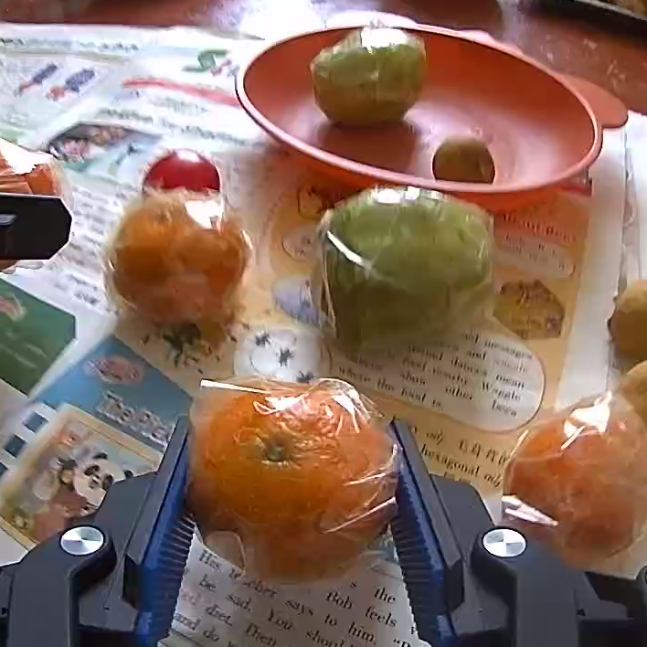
Input: Is the green fruit at 401,270 narrower than a width of 2.9 cm? True or false?
Output: False.
Input: Imagine someone sliding the red tomato at 178,171 over to the orange plate at 544,121. Right or left, in the image?
Output: Right.
Input: For moving the red tomato at 178,171 to the green fruit at 401,270, state the direction in the image: up or down.
Output: Down.
Input: Someone wants to drag the green fruit at 401,270 to the red tomato at 178,171. Do they drag it right or left in the picture?
Output: Left.
Input: The green fruit at 401,270 doesn't move, so does the orange plate at 544,121 have to travel farther from the camera or closer to the camera to get to it?
Output: Closer.
